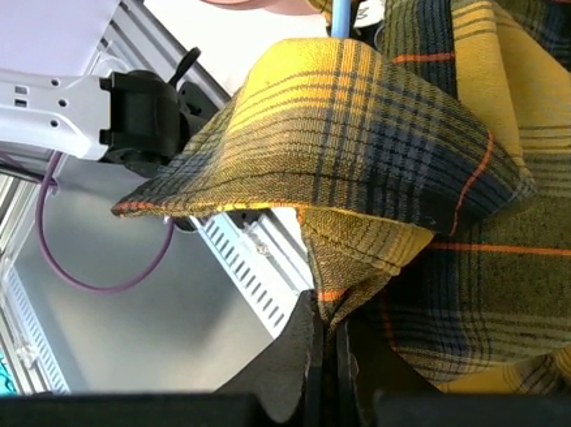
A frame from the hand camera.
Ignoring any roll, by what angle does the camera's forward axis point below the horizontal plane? roughly 50 degrees
